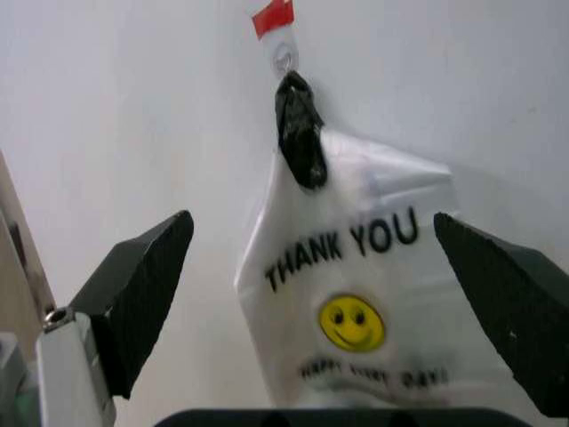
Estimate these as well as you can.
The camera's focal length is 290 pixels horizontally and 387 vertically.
Input: Estimate the true distance between point x=294, y=214 and point x=514, y=204. Use centimetres.
Output: 25.4
Input: Give a pixel on the bag, and its distance along the optical axis in centimetres. Not visible? Then just say "N/A".
Output: x=356, y=294, 36.9 cm
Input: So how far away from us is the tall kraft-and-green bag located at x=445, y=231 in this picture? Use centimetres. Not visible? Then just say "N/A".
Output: N/A
